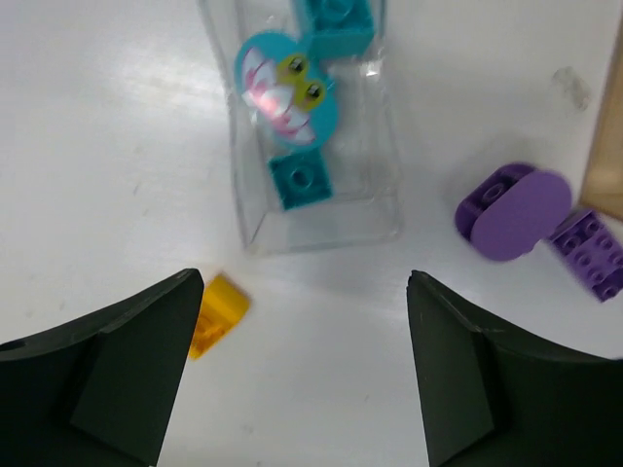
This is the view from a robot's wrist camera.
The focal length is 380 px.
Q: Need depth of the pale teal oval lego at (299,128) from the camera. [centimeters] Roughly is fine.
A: 20 cm.
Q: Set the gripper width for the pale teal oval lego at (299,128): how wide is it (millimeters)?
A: 37 mm.
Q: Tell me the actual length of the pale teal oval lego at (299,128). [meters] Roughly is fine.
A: 0.06 m.
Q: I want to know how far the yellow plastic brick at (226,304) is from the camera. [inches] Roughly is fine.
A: 10 in.
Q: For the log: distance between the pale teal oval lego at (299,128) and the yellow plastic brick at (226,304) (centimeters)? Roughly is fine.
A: 13 cm.
